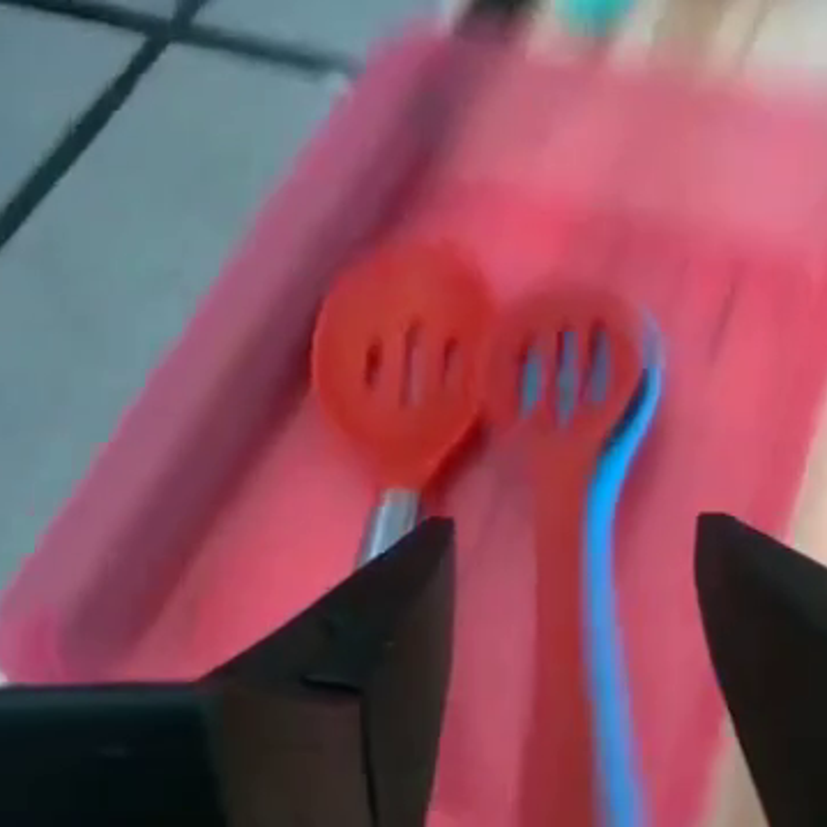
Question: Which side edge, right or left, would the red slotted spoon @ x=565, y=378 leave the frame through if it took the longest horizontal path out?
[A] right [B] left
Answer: B

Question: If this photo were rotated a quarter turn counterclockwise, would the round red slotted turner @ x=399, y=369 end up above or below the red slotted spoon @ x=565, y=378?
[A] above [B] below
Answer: B

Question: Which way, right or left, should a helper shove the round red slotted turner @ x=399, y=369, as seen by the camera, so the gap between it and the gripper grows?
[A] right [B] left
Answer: B

